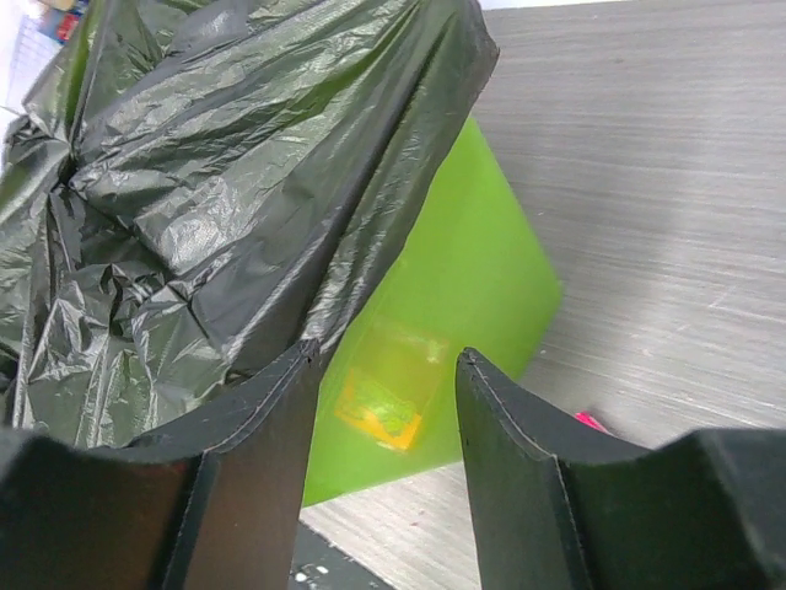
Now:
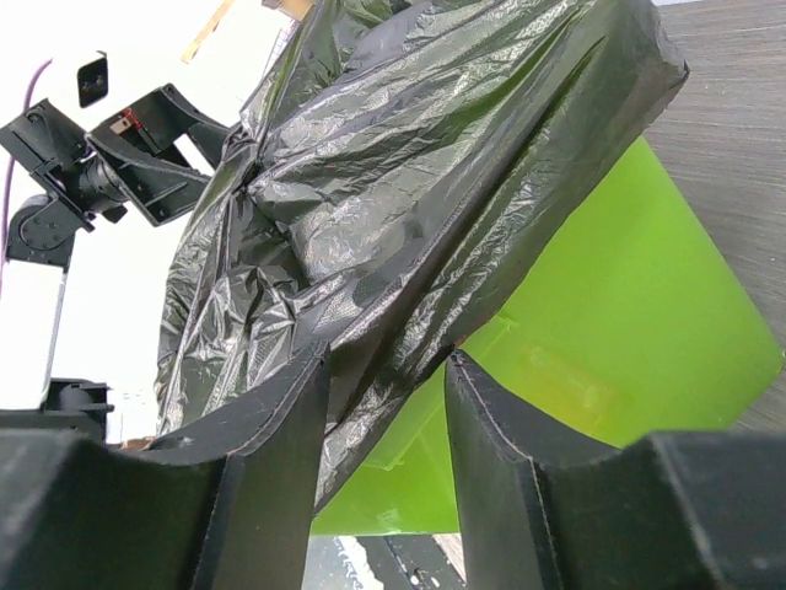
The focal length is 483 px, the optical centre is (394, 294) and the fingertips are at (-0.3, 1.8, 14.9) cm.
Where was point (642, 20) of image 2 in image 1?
[475, 2]
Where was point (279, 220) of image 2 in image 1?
[121, 214]
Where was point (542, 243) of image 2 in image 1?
[426, 187]
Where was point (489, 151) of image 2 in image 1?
[373, 110]
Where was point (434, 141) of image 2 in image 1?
[302, 112]
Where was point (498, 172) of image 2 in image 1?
[389, 125]
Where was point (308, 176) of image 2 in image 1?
[158, 160]
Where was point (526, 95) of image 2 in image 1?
[396, 61]
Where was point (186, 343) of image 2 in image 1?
[27, 367]
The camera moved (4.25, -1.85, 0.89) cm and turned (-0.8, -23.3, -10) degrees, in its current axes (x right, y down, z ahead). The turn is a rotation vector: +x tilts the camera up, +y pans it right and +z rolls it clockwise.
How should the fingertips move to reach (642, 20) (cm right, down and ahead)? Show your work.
Same point in image 1: (475, 2)
Lens distortion: small
With the camera's turn undone = (475, 2) rotated by (0.8, 23.3, 10) degrees = (773, -26)
Shift in x = 773 - 642 = 131 px
Pixels from centre = 773 - 394 = 379 px
Depth = (focal length * move right - pixels from centre * move ahead) / shift = (483 * 4.25 - 379 * 0.89) / 131 = (2052.75 - 337.31) / 131 = 1715.44 / 131 = 13.1 cm
Right of the camera = (x - centre x) * depth / focal length = (642 - 394) * 13.1 / 483 = 6.7 cm
Down from the camera = (y - centre y) * depth / focal length = (20 - 294) * 13.1 / 483 = -7.4 cm
Offset = (right, down, depth) - fingertips = (6.7, -7.4, 13.1) - (-0.3, 1.8, 14.9) = (7.0, -9.2, -1.8) cm
If I closed now, would that point be between the fingertips? no
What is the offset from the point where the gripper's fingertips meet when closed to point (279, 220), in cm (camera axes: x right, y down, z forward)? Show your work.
Same point in image 1: (121, 214)
Lens distortion: small
With the camera's turn undone = (121, 214) rotated by (0.8, 23.3, 10) degrees = (356, 192)
Shift in x = 356 - 279 = 77 px
Pixels from centre = 356 - 394 = -38 px
Depth = (focal length * move right - pixels from centre * move ahead) / shift = (483 * 4.25 - (-38) * 0.89) / 77 = (2052.75 - (-33.82)) / 77 = 2086.57 / 77 = 27.1 cm
Right of the camera = (x - centre x) * depth / focal length = (279 - 394) * 27.1 / 483 = -6.5 cm
Down from the camera = (y - centre y) * depth / focal length = (220 - 294) * 27.1 / 483 = -4.2 cm
Offset = (right, down, depth) - fingertips = (-6.5, -4.2, 27.1) - (-0.3, 1.8, 14.9) = (-6.2, -6.0, 12.2) cm
If I closed now, would that point be between the fingertips? no
